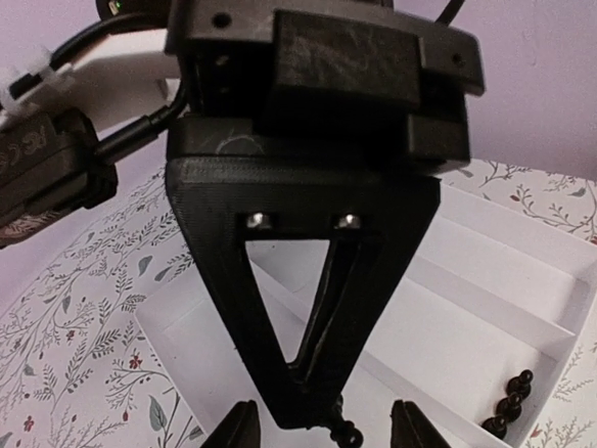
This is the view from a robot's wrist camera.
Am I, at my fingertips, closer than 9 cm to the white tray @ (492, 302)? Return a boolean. false
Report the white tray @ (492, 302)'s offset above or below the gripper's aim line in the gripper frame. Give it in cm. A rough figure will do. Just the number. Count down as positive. 4
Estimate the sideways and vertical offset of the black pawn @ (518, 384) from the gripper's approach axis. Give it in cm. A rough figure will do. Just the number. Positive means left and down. -11, 6
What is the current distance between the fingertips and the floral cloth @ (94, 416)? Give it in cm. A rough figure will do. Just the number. 24
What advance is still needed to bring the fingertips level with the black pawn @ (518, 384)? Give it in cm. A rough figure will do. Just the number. 6
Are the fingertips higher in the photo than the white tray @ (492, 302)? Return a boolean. false
